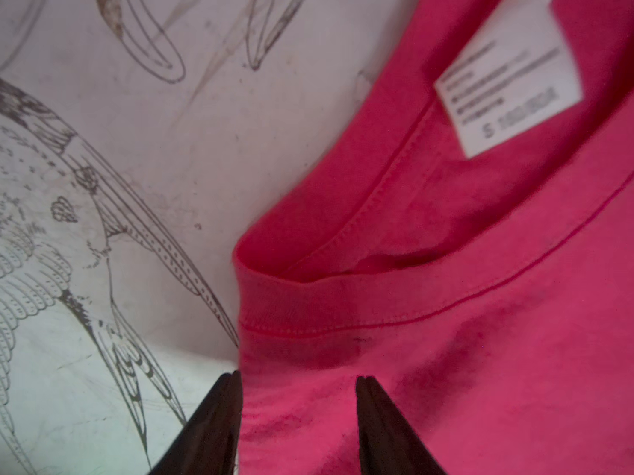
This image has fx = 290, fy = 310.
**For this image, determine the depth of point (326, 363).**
Roughly 10.3 cm.

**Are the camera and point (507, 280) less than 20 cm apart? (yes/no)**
yes

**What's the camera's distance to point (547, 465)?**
Roughly 11.9 cm from the viewpoint.

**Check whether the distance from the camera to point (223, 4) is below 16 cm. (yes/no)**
yes

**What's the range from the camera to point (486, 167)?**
About 8.1 cm from the camera.

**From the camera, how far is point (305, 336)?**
9.9 cm, roughly.

